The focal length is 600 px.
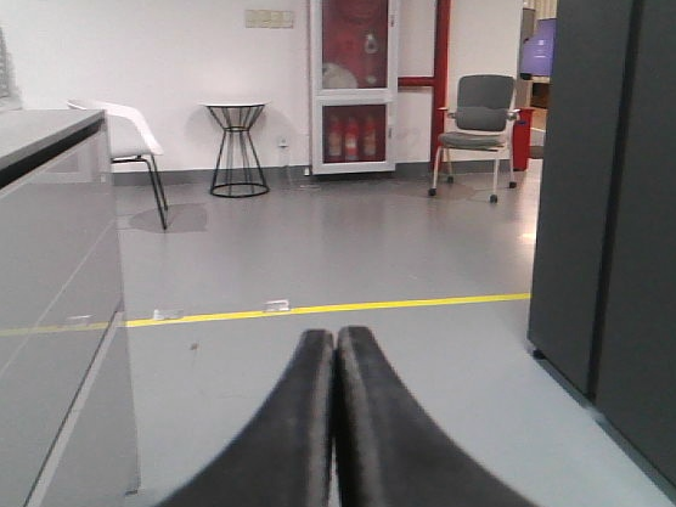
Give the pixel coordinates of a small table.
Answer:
(238, 147)

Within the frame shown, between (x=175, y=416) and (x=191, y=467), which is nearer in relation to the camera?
(x=191, y=467)

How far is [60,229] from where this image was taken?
90.0cm

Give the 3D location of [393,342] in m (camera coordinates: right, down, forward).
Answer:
(0.199, 0.321, 2.207)

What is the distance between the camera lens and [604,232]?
162.2cm

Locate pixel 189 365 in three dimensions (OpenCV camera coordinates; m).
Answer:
(-0.501, 0.374, 2.043)

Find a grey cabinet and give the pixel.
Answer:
(21, 315)

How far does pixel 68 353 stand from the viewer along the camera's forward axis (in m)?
0.924

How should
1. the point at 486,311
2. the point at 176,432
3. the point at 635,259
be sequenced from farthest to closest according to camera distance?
1. the point at 486,311
2. the point at 176,432
3. the point at 635,259

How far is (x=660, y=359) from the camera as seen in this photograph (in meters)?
1.449

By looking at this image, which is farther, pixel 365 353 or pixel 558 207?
pixel 558 207

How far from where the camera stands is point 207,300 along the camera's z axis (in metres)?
2.572

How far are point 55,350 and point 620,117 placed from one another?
54.22 inches

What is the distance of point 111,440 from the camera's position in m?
1.193

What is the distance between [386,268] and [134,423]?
5.567 ft

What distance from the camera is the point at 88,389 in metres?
1.017

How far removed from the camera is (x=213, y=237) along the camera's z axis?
135.39 inches

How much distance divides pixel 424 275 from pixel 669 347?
1477 mm

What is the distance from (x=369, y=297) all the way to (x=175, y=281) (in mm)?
903
